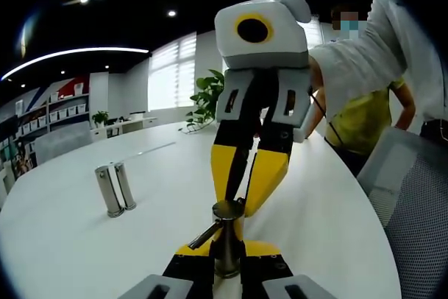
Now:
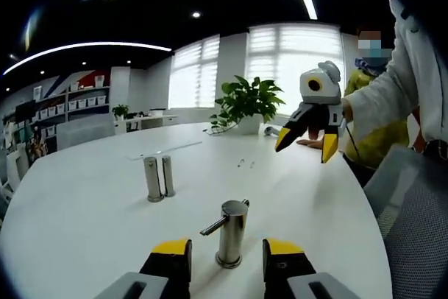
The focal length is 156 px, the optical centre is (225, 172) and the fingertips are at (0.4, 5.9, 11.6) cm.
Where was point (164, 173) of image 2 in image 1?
[119, 183]
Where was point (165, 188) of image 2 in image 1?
[124, 201]
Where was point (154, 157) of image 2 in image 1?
[105, 167]
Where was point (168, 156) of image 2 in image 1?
[121, 164]
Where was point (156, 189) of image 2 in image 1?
[114, 203]
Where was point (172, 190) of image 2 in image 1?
[132, 201]
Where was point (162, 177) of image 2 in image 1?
[118, 188]
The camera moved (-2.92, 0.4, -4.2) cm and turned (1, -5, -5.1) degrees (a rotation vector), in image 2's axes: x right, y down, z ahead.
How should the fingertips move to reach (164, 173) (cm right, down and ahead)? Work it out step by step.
Same point in image 1: (119, 183)
Lens distortion: too large to triangulate
Depth ≈ 21.7 cm
Right of the camera ≈ -9.0 cm
Down from the camera ≈ 0.1 cm
From the fingertips = (right, down, depth) - fingertips = (-9.0, 0.1, 21.7) - (0.4, 5.9, 11.6) = (-9.4, -5.8, 10.1) cm
Is that point where the fingertips would close? no
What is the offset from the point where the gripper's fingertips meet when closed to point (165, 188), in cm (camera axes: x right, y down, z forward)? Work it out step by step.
Same point in image 1: (124, 201)
Lens distortion: too large to triangulate
Depth ≈ 22.7 cm
Right of the camera ≈ -9.1 cm
Down from the camera ≈ 2.6 cm
From the fingertips = (right, down, depth) - fingertips = (-9.1, 2.6, 22.7) - (0.4, 5.9, 11.6) = (-9.5, -3.3, 11.1) cm
Is that point where the fingertips would close? no
